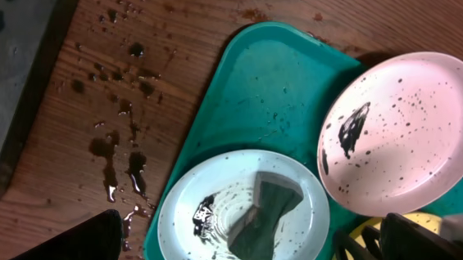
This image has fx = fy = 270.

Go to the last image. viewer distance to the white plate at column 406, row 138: 29.8 centimeters.
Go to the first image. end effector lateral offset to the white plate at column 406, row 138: Right 17.5 centimeters.
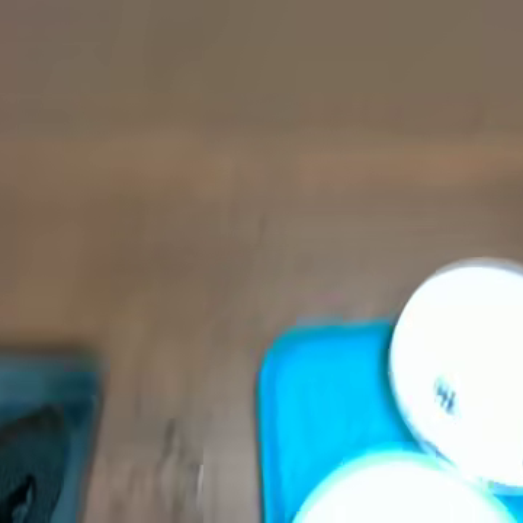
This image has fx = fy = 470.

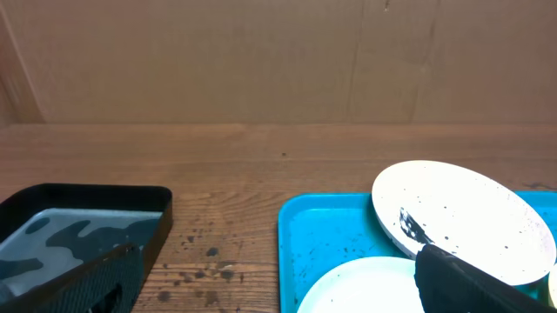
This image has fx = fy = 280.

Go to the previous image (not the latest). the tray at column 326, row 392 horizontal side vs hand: Right.
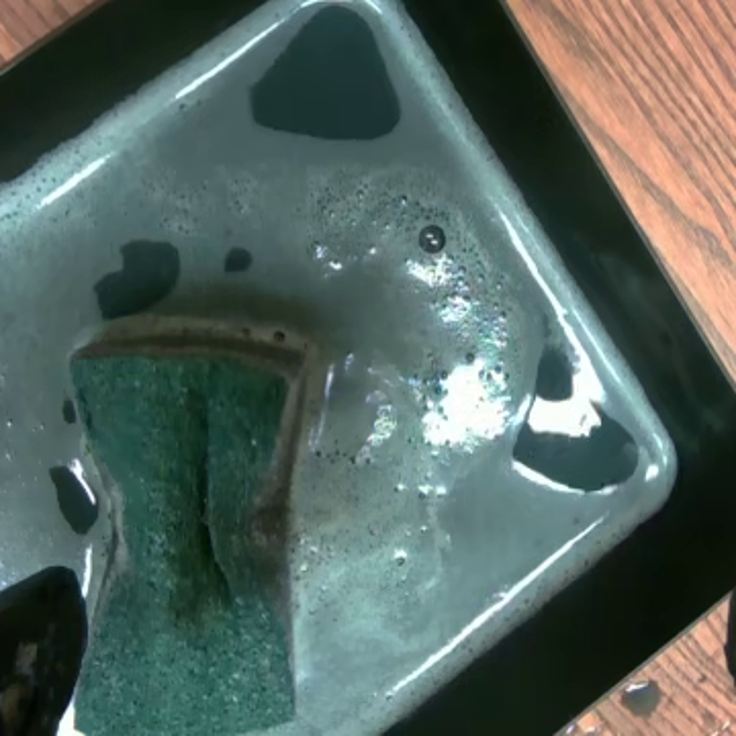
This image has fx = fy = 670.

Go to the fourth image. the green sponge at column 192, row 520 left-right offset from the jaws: Left 4.6 centimeters.
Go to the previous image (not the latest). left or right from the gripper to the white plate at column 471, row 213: Right.
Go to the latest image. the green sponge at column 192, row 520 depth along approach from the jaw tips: 4.4 centimeters.
